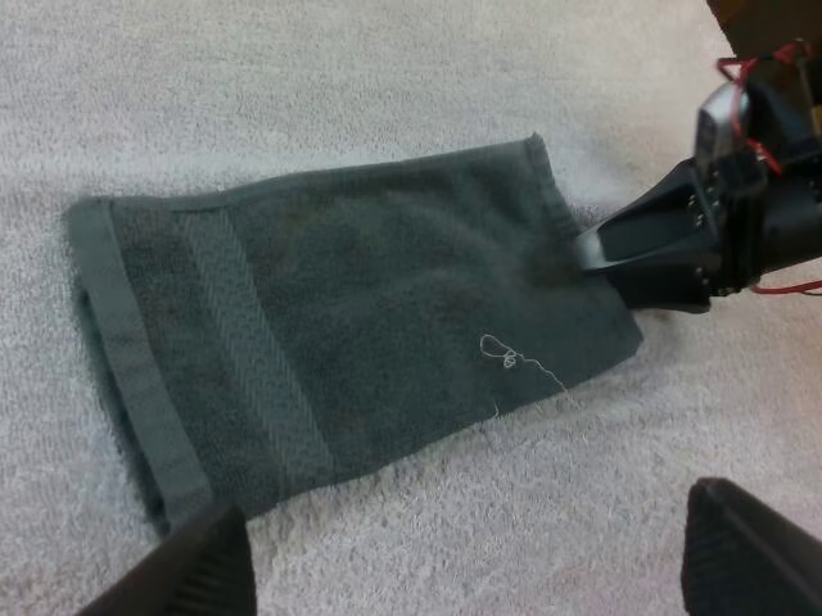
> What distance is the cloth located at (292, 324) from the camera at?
It's 0.375 m away.
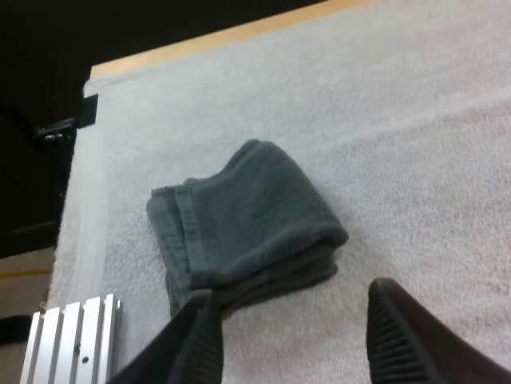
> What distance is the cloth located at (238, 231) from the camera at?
It's 0.427 m away.
